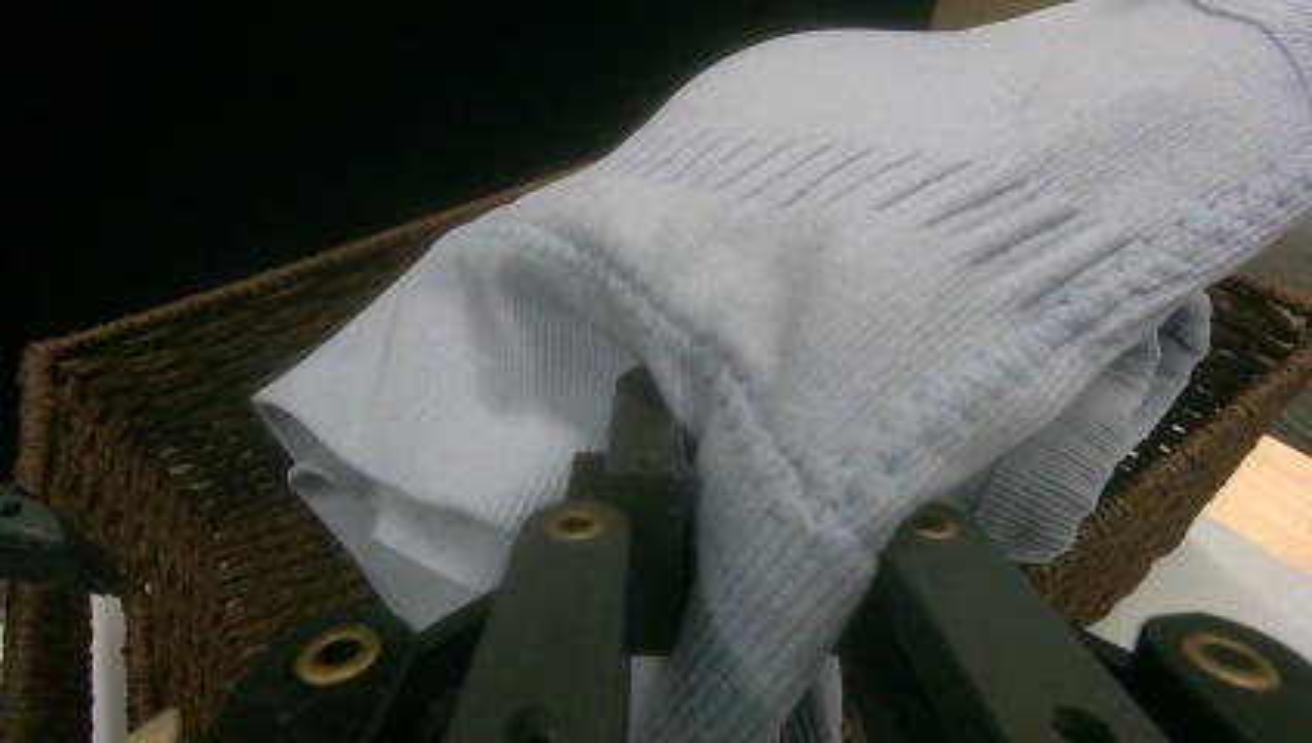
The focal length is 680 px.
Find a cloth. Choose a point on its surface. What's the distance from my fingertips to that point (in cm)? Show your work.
Where the fingertips would meet: at (708, 410), depth ~ 11.2 cm
Cloth: at (867, 292), depth ~ 7.8 cm
Forward = object depth - fingertip depth = 7.8 - 11.2 = -3.4 cm
Right of the fingertips ~ 1.6 cm
Down from the fingertips ~ -1.6 cm
Straight-line distance = sqrt(forward**2 + right**2 + down**2) = sqrt((-3.4)**2 + 1.6**2 + (-1.6)**2) = 4.1 cm
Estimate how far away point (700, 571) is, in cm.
7.8
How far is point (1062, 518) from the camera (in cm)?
11.2
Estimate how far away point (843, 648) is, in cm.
7.3
